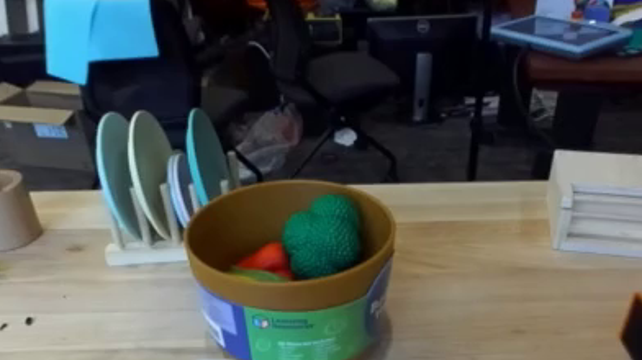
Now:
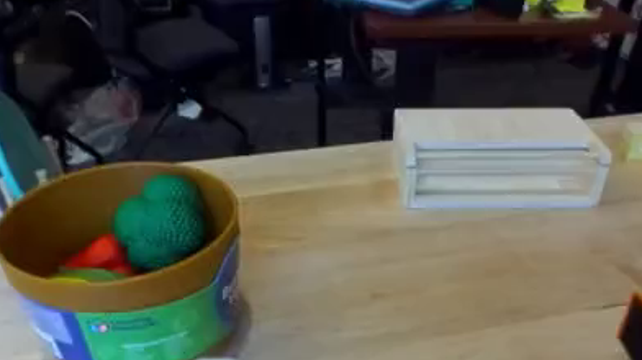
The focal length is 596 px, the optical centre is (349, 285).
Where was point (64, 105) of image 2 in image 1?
[235, 125]
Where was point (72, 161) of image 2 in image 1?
[241, 175]
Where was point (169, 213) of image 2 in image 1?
[332, 228]
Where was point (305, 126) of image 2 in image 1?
[455, 161]
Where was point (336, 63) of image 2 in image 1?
[493, 101]
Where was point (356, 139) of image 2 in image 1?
[507, 177]
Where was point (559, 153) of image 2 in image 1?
out of view
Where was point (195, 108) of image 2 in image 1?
[351, 136]
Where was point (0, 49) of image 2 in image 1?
[191, 73]
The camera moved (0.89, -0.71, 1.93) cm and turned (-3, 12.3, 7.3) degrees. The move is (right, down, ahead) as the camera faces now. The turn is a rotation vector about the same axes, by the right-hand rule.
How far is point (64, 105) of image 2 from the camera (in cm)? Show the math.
In image 1: (235, 125)
Lens distortion: small
Without the rotation = (235, 125) rotated by (3, -12.3, -7.3) degrees = (68, 104)
Parallax in x = 68 - 64 = 4 px, too small to triangulate
Depth by eye ≈ 274.5 cm
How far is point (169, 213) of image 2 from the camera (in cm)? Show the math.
In image 1: (332, 228)
Lens distortion: small
Without the rotation = (332, 228) rotated by (3, -12.3, -7.3) degrees = (191, 205)
Parallax in x = 191 - 169 = 22 px
Pixels from centre = 191 - 349 = -158 px
Depth = (focal length * move right - pixels from centre * move ahead) / parallax = (596 * 0.89 - (-158) * 1.93) / 22 = (530.44 - (-304.94)) / 22 = 835.38 / 22 = 38.0 cm
